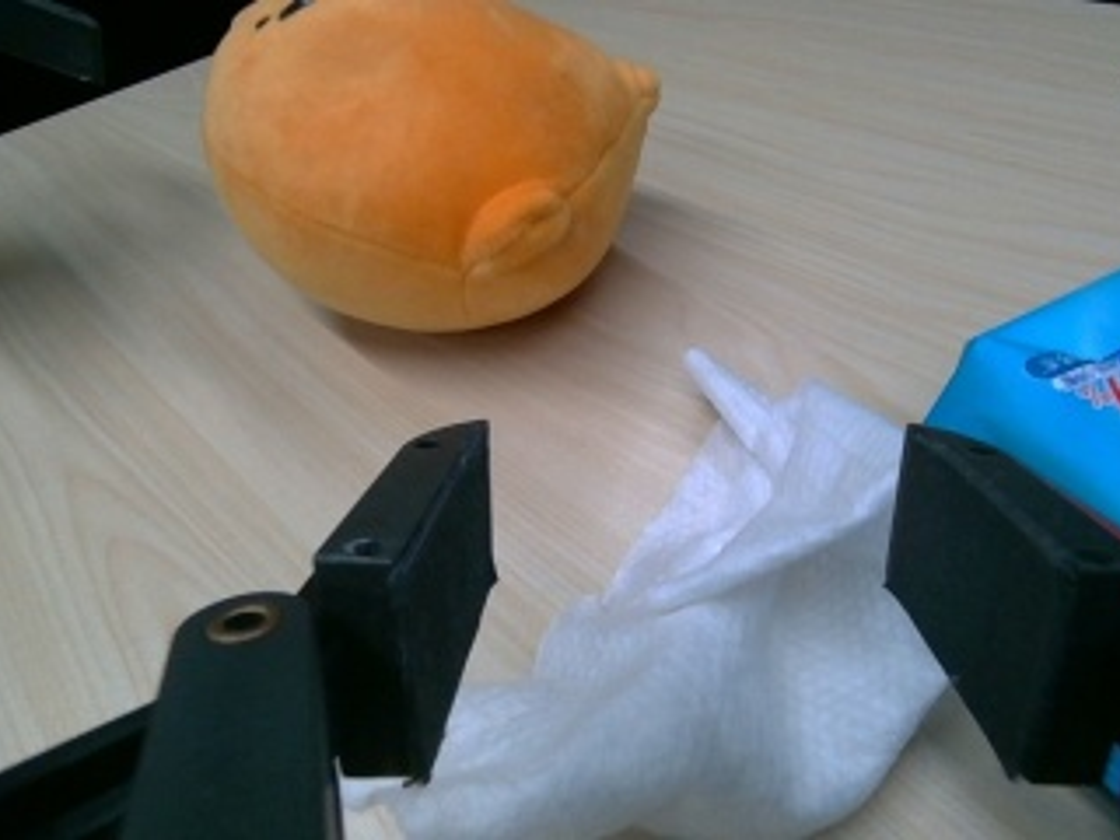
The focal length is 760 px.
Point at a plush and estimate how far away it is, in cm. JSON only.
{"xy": [425, 124], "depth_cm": 20.7}
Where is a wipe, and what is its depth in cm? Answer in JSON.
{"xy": [715, 708], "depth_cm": 13.6}
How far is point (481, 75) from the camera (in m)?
0.211
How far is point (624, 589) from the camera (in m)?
0.189
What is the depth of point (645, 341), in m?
0.259
